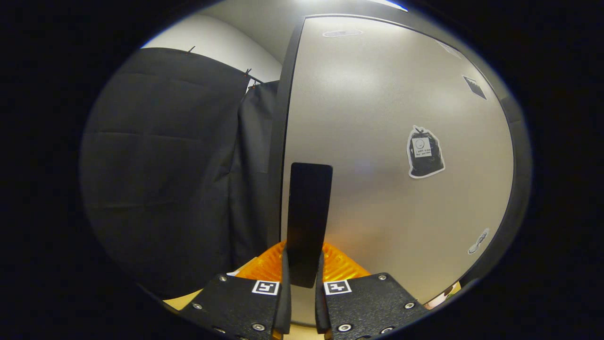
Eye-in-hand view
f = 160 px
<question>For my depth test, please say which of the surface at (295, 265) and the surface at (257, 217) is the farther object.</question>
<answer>The surface at (257, 217).</answer>
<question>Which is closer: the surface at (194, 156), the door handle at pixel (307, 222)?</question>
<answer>The door handle at pixel (307, 222).</answer>
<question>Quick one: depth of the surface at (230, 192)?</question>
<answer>28 in.</answer>
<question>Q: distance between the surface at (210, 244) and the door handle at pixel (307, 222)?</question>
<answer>31 in.</answer>
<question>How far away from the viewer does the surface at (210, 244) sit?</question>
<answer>24 in.</answer>
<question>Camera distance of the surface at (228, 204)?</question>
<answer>28 in.</answer>
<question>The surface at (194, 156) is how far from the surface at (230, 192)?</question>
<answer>12 in.</answer>
